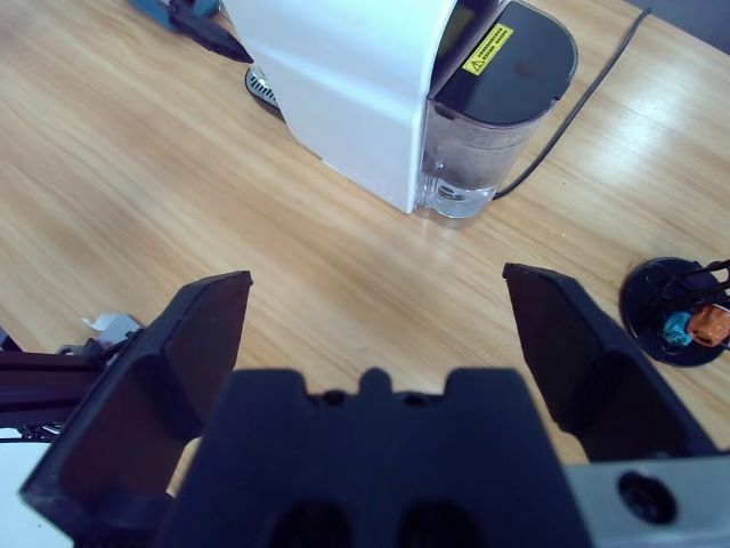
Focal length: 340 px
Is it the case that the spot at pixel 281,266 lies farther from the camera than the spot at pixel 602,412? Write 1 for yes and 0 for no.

1

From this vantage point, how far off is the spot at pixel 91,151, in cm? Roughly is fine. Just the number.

43

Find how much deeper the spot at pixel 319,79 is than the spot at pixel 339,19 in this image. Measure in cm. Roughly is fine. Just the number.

6

